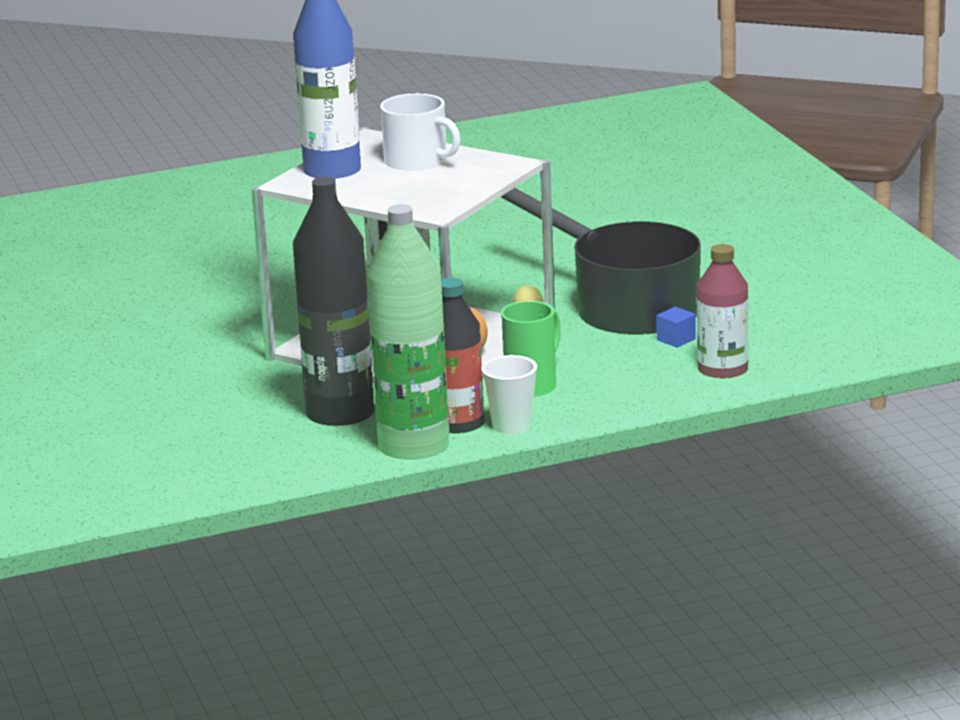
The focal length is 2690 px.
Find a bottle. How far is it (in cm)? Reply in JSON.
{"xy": [722, 317], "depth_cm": 340.5}
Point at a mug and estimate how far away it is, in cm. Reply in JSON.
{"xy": [416, 132], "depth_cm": 346.5}
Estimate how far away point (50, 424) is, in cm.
340.6
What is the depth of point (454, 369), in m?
3.295
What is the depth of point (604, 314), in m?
3.579
